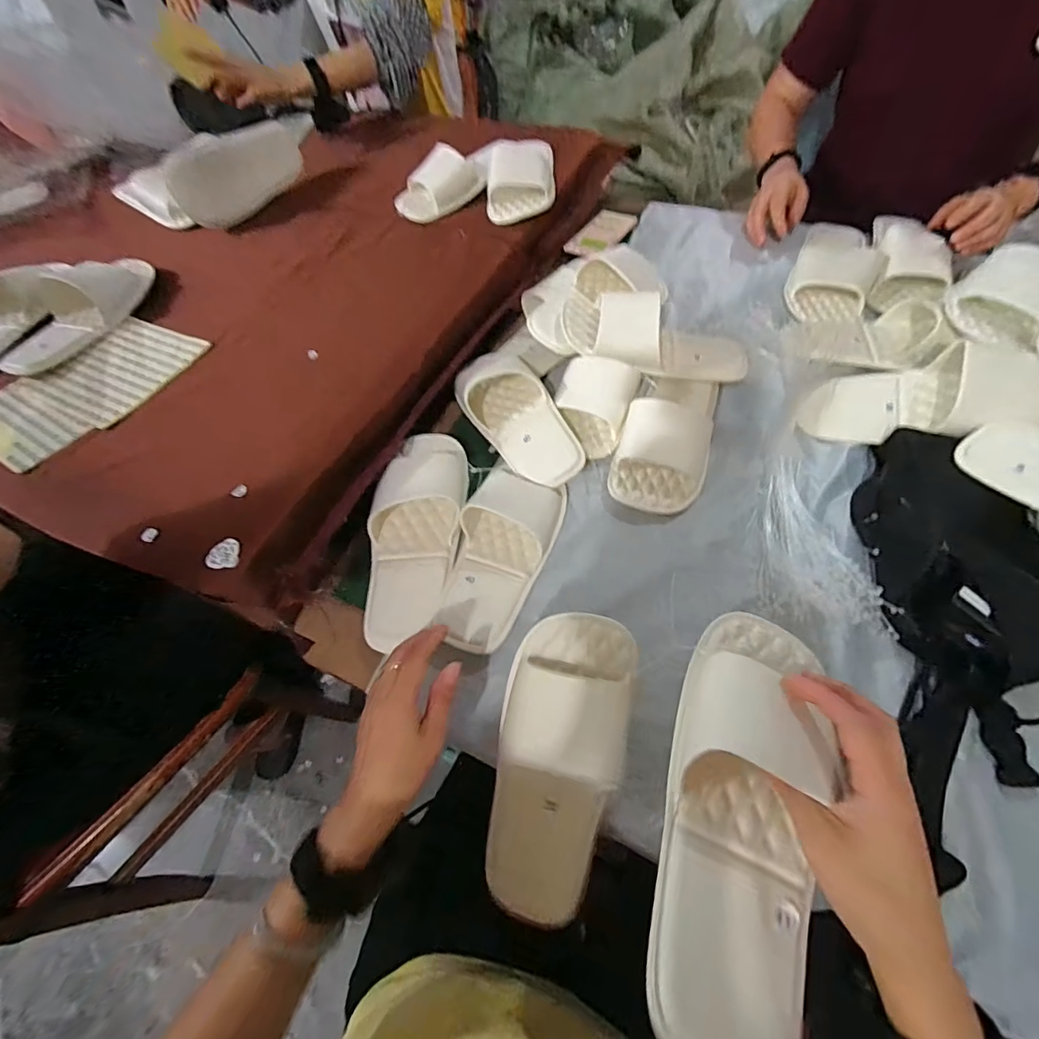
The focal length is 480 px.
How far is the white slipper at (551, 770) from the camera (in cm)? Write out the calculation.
Opposite edges: (579, 613), (543, 928)
True span parallel to the image plane ≈ 25.3 cm
Span in pixels = √((579 − 543)² + (928 − 613)²) = 317 px
Depth = focal length × true span ÷ span in pixels = 480 × 25.3 ÷ 317 = 38.3 cm
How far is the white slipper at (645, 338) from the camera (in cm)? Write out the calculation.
Opposite edges: (565, 306), (748, 364)
True span parallel to the image plane ≈ 24.8 cm
Span in pixels = √((748 − 565)² + (364 − 306)²) = 192 px
Depth = focal length × true span ÷ span in pixels = 480 × 24.8 ÷ 192 = 62.0 cm
